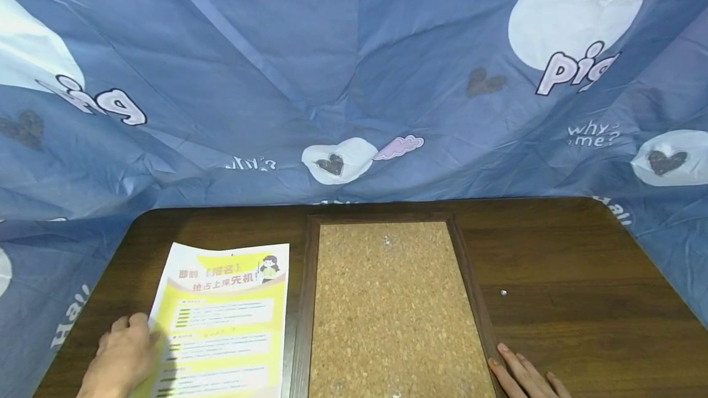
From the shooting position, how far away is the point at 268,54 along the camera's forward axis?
289mm

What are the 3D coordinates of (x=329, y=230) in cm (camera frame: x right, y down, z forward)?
(-4.6, 6.9, 60.5)

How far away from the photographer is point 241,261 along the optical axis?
0.574 m

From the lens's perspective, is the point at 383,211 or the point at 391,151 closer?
the point at 391,151

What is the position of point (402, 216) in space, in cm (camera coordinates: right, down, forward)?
(10.0, 4.0, 62.7)

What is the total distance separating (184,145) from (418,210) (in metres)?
0.433

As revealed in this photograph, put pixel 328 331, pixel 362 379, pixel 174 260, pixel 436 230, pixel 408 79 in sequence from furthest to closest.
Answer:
pixel 436 230 > pixel 174 260 > pixel 328 331 > pixel 362 379 > pixel 408 79

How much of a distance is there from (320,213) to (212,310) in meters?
0.262

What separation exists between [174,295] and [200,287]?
3.9cm

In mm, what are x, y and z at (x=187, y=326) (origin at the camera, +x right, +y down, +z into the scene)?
(-256, 218, 494)

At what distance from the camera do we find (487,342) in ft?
1.492

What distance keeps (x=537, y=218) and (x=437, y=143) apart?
321 millimetres

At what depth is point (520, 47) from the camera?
0.388 meters

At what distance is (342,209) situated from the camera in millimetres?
655

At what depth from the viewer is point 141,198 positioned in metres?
0.567

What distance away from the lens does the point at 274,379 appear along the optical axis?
44.1 centimetres

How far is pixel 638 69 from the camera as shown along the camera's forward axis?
43.6cm

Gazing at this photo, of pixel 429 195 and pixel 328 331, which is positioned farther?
pixel 429 195

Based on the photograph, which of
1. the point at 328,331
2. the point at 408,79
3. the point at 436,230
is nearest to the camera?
the point at 408,79

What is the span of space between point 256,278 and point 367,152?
30.9cm

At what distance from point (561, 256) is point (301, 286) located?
489 millimetres

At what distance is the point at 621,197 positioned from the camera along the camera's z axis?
2.039 feet

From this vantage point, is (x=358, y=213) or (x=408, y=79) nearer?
(x=408, y=79)
